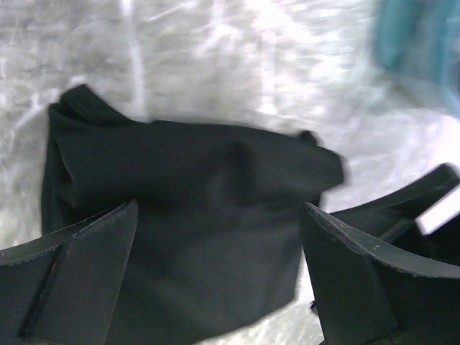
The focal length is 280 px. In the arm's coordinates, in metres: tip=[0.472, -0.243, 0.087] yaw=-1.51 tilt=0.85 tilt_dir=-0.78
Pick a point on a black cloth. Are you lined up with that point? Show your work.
Black cloth: pixel (219, 190)
Where the gripper would land if lowered straight down: (173, 181)
Gap right in the picture ≈ 0.037 m
Gap up in the picture ≈ -0.016 m
Picture right, in the arm's axes = (cos(yaw), sin(yaw)) = (cos(-1.51), sin(-1.51)) = (0.061, -0.998)
Picture up, in the arm's axes = (-sin(yaw), cos(yaw)) = (0.998, 0.061)
Move = gap right · picture right + gap up · picture up = 0.037 · (0.061, -0.998) + (-0.016) · (0.998, 0.061) = (-0.014, -0.038) m
Target = tip + move = (0.472, -0.243) + (-0.014, -0.038) = (0.458, -0.281) m
Length of the move = √((-0.014)² + (-0.038)²) = 0.040 m
Lined up (within 0.02 m)? 0.040 ≥ 0.02, so no
